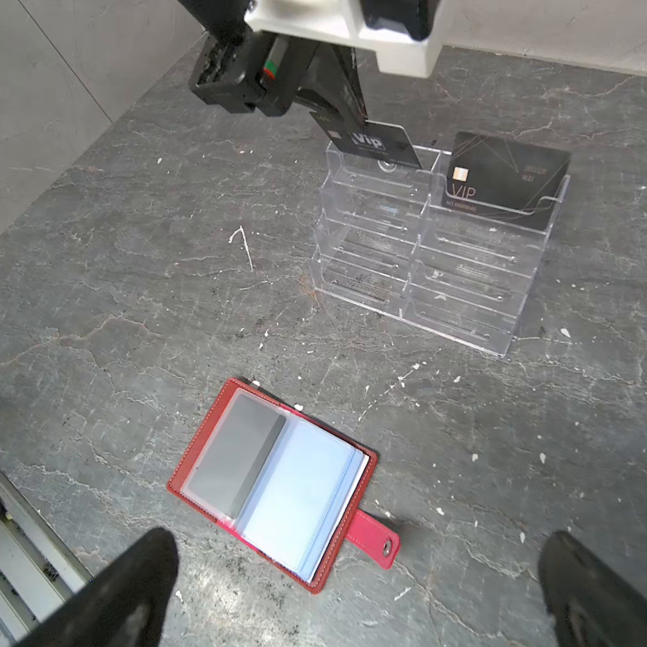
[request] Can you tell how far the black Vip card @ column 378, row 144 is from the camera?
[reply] about 30.6 cm
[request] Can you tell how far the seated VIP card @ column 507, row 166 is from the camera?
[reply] about 28.8 cm
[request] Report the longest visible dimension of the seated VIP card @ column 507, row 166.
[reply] about 8.6 cm
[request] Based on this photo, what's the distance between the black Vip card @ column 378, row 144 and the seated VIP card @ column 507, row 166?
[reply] about 10.3 cm
